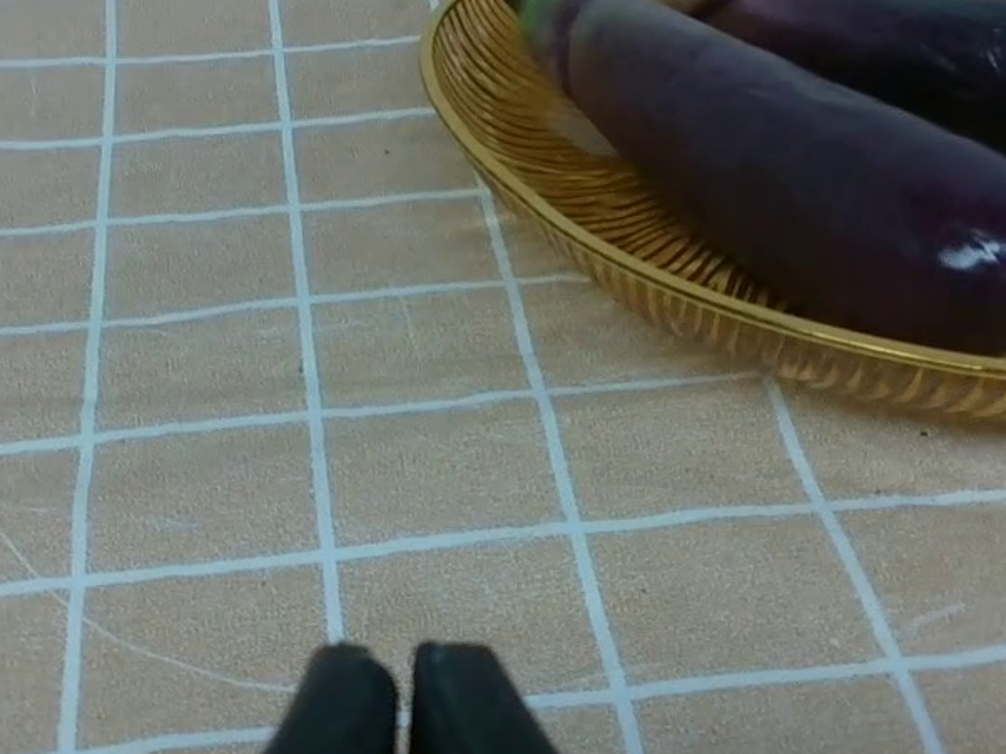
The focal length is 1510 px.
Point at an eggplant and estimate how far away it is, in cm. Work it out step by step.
Pixel: (864, 208)
Opposite edges: (719, 253), (803, 71)
Size in the image = √((803 − 719)² + (253 − 71)²) = 200 px
Real size ≈ 4.1 cm
Depth = focal length × real size ÷ size in the image = 1510 × 4.1 ÷ 200 = 31.0 cm
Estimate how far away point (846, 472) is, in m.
0.29
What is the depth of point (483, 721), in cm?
10.0
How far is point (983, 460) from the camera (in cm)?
29.0
